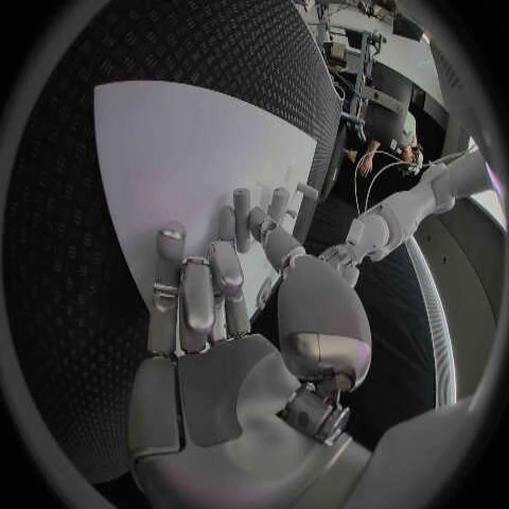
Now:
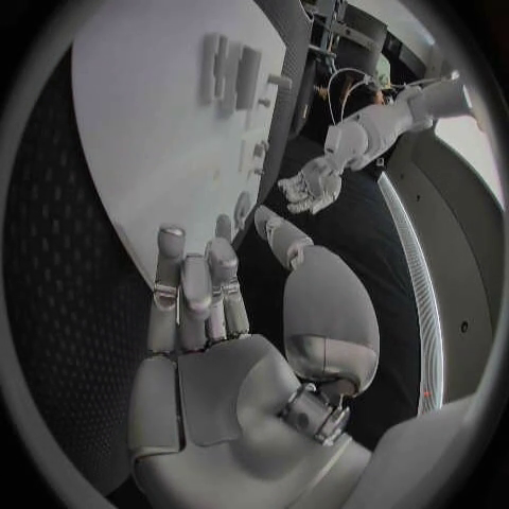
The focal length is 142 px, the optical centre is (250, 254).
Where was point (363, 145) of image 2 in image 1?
[383, 238]
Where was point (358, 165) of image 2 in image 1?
[378, 257]
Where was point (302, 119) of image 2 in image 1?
[332, 181]
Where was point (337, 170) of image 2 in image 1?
[356, 260]
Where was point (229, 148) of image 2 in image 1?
[256, 257]
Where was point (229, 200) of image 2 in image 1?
[253, 291]
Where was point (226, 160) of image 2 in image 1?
[253, 267]
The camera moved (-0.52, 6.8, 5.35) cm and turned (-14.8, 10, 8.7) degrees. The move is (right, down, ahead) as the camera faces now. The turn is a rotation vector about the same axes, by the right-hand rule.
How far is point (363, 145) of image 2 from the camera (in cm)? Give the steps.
In image 1: (383, 238)
Lens distortion: too large to triangulate
Depth by eye: about 24.9 cm
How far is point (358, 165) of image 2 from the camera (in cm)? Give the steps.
In image 1: (378, 257)
Lens distortion: too large to triangulate
Depth by eye: about 29.2 cm
